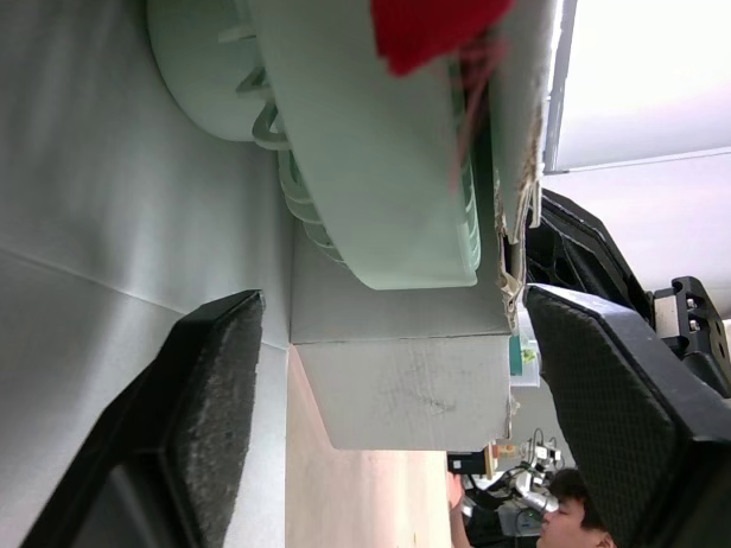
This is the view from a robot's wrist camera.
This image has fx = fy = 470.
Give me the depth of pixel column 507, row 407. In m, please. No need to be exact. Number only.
0.18
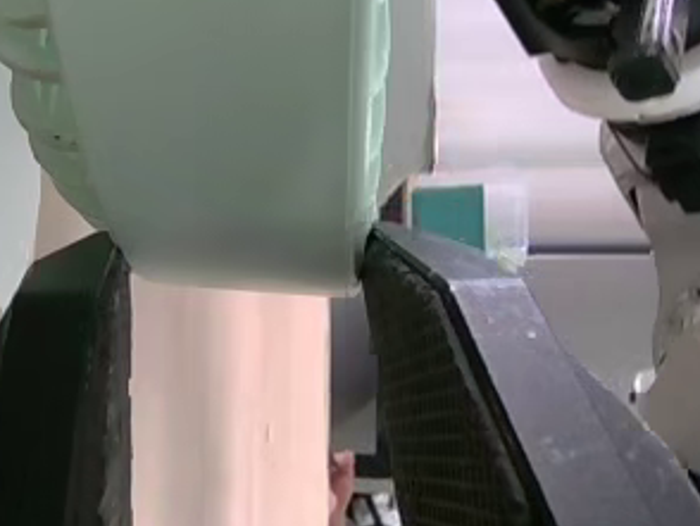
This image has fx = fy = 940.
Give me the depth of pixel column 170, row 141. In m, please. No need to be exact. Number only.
0.07
